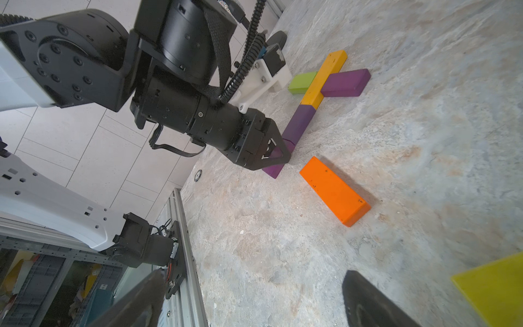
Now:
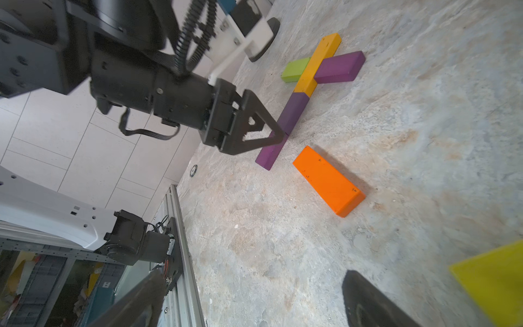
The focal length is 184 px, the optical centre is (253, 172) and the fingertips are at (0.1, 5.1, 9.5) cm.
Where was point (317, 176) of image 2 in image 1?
[324, 186]
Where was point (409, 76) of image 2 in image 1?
[413, 95]
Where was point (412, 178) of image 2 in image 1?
[416, 191]
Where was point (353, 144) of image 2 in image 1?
[359, 156]
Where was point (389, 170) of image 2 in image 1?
[394, 183]
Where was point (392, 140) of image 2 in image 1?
[396, 154]
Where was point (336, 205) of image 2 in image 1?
[342, 214]
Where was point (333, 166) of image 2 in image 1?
[339, 177]
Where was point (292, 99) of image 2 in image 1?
[299, 111]
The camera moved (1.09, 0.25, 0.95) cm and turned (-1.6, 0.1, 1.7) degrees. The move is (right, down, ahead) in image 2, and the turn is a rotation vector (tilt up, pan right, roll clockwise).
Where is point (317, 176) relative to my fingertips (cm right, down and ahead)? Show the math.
Same point in image 1: (324, 186)
Lens distortion: small
Corrected for the turn = (324, 186) rotated by (1.6, -0.1, -1.7) degrees = (324, 179)
Shift in x = 324 - 317 = 7 px, too small to triangulate
Depth ≈ 20.2 cm
Right of the camera = (x - centre x) × depth / focal length = (317 - 253) × 20.2 / 184 = 7.0 cm
Down from the camera = (y - centre y) × depth / focal length = (176 - 172) × 20.2 / 184 = 0.4 cm
Offset = (right, down, depth) - fingertips = (7.0, 0.4, 20.2) - (0.1, 5.1, 9.5) = (6.9, -4.7, 10.7) cm
Is that point where the fingertips would close? no
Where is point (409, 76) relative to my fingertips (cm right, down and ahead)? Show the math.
Same point in image 1: (413, 95)
Lens distortion: small
Corrected for the turn = (413, 95) rotated by (1.6, -0.1, -1.7) degrees = (412, 84)
Shift in y = 84 - 76 = 8 px, too small to triangulate
Depth ≈ 18.2 cm
Right of the camera ≈ 15.6 cm
Down from the camera ≈ -8.9 cm
Offset = (right, down, depth) - fingertips = (15.6, -8.9, 18.2) - (0.1, 5.1, 9.5) = (15.5, -14.0, 8.7) cm
Is that point where the fingertips would close? no
